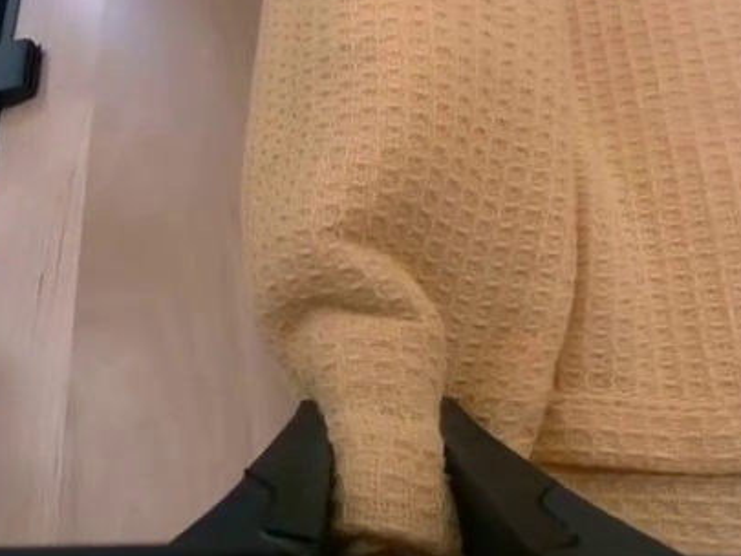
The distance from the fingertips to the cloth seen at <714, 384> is 6.3cm.
